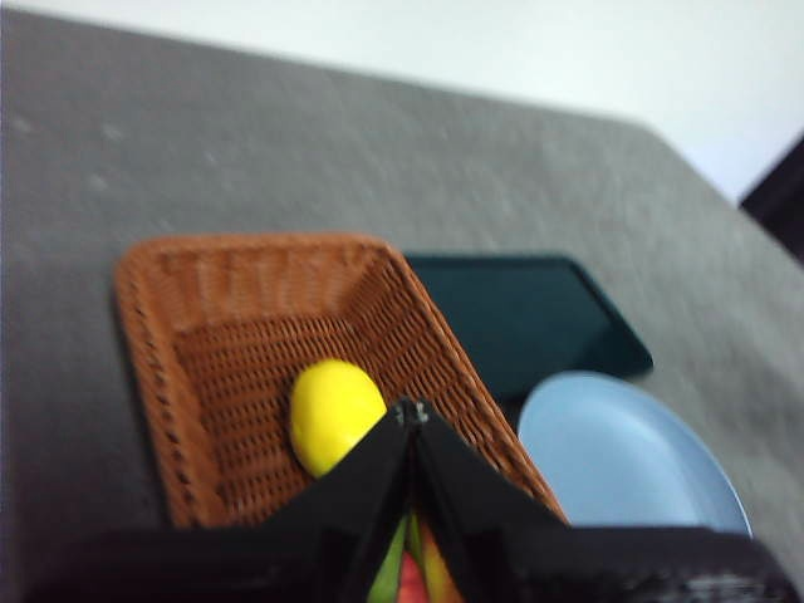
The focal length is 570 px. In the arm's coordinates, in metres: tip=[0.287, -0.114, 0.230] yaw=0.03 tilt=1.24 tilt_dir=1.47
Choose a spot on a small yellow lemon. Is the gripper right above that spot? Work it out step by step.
Small yellow lemon: at (332, 413)
Spot straight below the gripper: below the image
Error right in the image ≈ 0.010 m
Error up in the image ≈ 0.114 m
Image right, in the arm's axes = (cos(yaw), sin(yaw)) = (cos(0.03), sin(0.03)) = (1.000, 0.030)
Image up, in the arm's axes = (-sin(yaw), cos(yaw)) = (-0.030, 1.000)
Move = error right * image right + error up * image up = 0.010 * (1.000, 0.030) + 0.114 * (-0.030, 1.000) = (0.007, 0.114) m
New position = tip + move = (0.287, -0.114) + (0.007, 0.114) = (0.294, 0.000) m
Distance to move = sqrt(0.007^2 + 0.114^2) = 0.114 m
Lined up (within 0.02 m)? 0.114 >= 0.02, so no
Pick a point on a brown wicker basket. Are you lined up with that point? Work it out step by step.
Brown wicker basket: at (226, 313)
Spot straight below the gripper: below the image
Error right in the image ≈ -0.063 m
Error up in the image ≈ 0.206 m
Image right, in the arm's axes = (cos(yaw), sin(yaw)) = (cos(0.03), sin(0.03)) = (1.000, 0.030)
Image up, in the arm's axes = (-sin(yaw), cos(yaw)) = (-0.030, 1.000)
Move = error right * image right + error up * image up = -0.063 * (1.000, 0.030) + 0.206 * (-0.030, 1.000) = (-0.069, 0.204) m
New position = tip + move = (0.287, -0.114) + (-0.069, 0.204) = (0.218, 0.090) m
Distance to move = sqrt((-0.069)^2 + 0.204^2) = 0.215 m
Lined up (within 0.02 m)? 0.215 >= 0.02, so no
